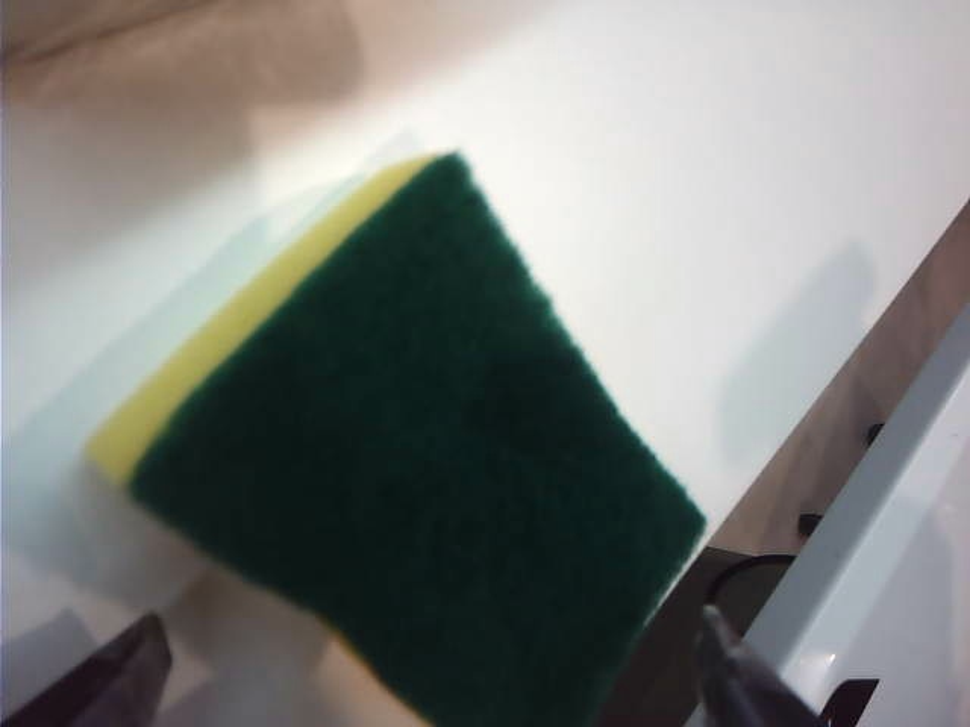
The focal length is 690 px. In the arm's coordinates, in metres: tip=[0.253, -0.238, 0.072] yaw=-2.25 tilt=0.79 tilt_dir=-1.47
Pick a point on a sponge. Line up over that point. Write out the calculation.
Sponge: at (411, 485)
Where the gripper would land: (379, 607)
Offset right in the picture ≈ 0.004 m
Offset up in the picture ≈ 0.019 m
Picture right, in the arm's axes = (cos(yaw), sin(yaw)) = (cos(-2.25), sin(-2.25)) = (-0.628, -0.778)
Picture up, in the arm's axes = (-sin(yaw), cos(yaw)) = (0.778, -0.628)
Move = offset right · picture right + offset up · picture up = 0.004 · (-0.628, -0.778) + 0.019 · (0.778, -0.628) = (0.012, -0.015) m
Goal = tip + move = (0.253, -0.238) + (0.012, -0.015) = (0.265, -0.253) m
Distance to move = √(0.012² + (-0.015)²) = 0.019 m
Lined up already (within 0.02 m)? 0.019 < 0.02, so yes
